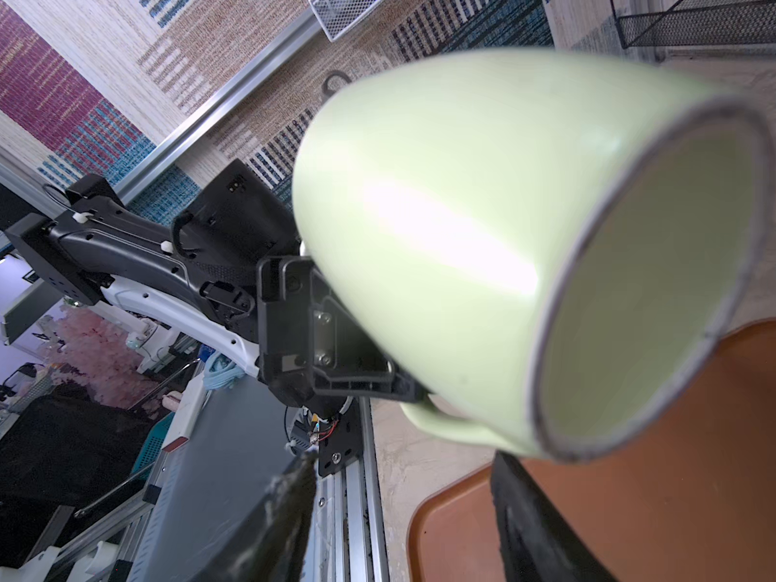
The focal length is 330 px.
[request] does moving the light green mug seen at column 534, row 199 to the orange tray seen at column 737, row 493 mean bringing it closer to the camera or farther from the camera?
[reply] Farther
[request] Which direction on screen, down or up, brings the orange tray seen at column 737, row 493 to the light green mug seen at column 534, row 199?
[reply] Up
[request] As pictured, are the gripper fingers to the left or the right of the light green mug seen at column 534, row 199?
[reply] Left
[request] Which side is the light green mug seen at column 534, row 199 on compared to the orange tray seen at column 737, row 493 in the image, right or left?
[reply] Left
